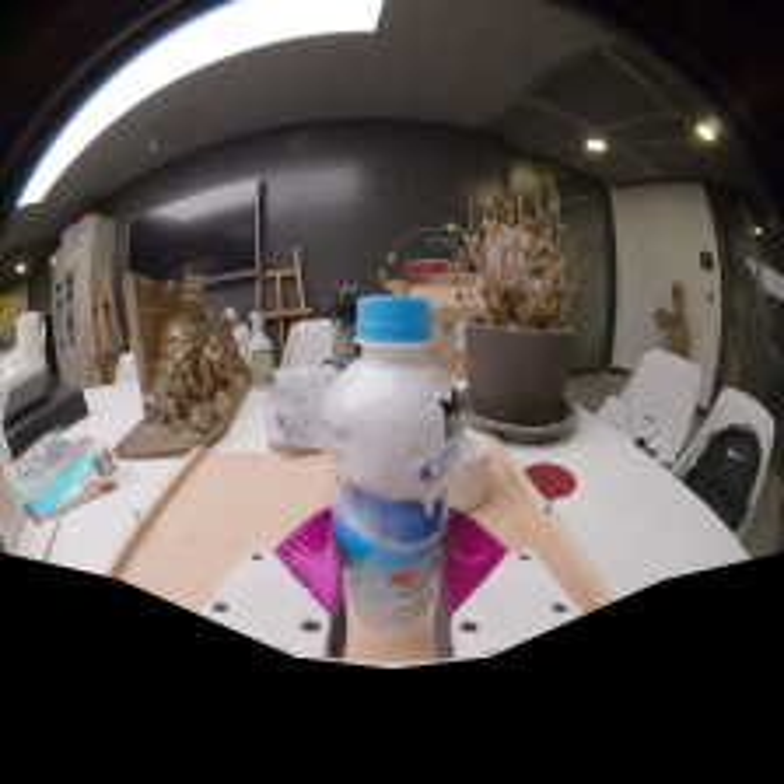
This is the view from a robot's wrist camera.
- Please work out how wide the bottle at pixel (393, 421) is.
- 4.1 centimetres.
- Can you see whether the cylindrical pot or the white cup at pixel (470, 481) is farther from the camera?
- The cylindrical pot.
- At what distance from the camera does the bottle at pixel (393, 421) appear?
- 9.2 centimetres.
